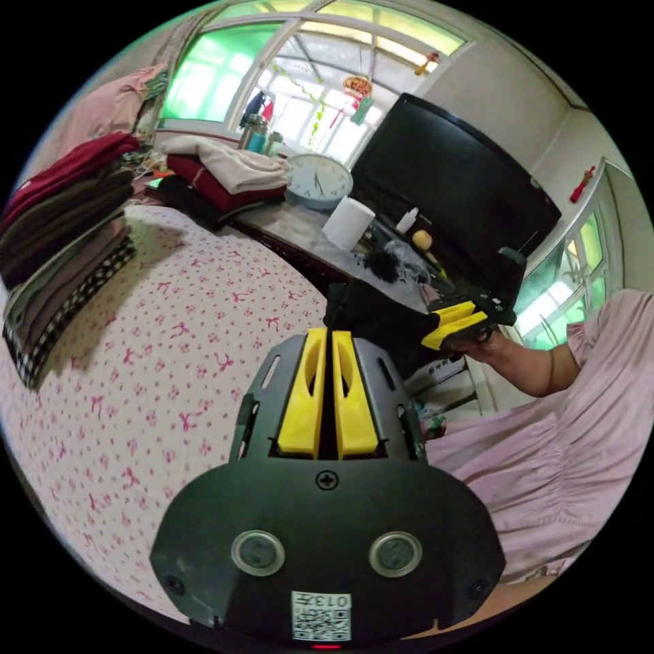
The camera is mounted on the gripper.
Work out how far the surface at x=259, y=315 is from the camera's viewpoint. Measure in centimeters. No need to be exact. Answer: 40 centimeters
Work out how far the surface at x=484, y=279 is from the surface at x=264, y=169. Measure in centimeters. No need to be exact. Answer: 111 centimeters
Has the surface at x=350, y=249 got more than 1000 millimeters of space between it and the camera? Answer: no
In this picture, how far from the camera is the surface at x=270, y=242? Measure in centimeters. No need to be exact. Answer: 56 centimeters
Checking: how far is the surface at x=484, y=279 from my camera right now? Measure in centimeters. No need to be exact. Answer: 80 centimeters
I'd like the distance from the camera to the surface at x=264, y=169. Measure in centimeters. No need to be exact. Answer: 46 centimeters
